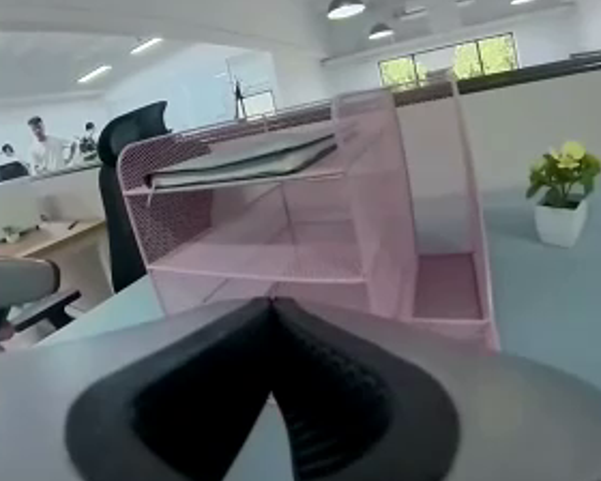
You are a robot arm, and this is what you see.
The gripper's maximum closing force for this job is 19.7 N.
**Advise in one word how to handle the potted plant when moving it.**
Gently

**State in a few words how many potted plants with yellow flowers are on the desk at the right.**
One potted plant.

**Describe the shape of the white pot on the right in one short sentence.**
The pot is square-sided and tapers toward its base.

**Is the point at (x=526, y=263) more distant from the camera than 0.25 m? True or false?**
True

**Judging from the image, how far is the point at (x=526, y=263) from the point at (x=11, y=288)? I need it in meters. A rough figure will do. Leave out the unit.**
0.6

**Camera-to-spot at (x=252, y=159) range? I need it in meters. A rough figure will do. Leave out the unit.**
0.2

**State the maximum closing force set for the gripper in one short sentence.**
The maximum closing force is 19.7 N.

